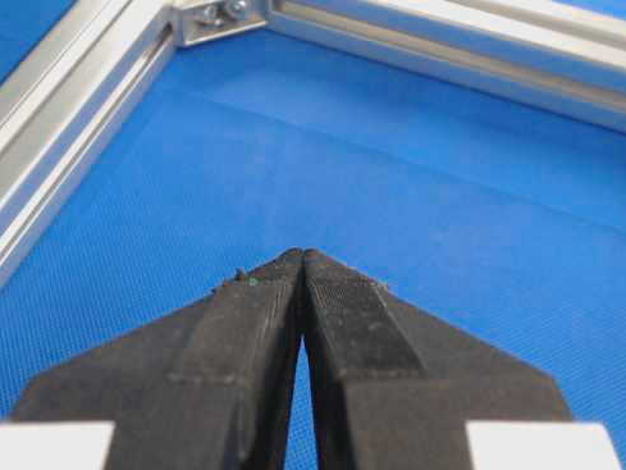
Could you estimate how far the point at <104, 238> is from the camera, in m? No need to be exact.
Roughly 0.27 meters.
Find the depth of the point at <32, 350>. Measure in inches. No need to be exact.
Roughly 9 inches from the viewpoint.
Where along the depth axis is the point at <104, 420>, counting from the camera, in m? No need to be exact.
The point at <104, 420> sits about 0.07 meters away.
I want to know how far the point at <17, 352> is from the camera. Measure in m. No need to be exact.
I'd estimate 0.24 meters.
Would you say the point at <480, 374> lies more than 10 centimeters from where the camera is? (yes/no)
No
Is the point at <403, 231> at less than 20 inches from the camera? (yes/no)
Yes
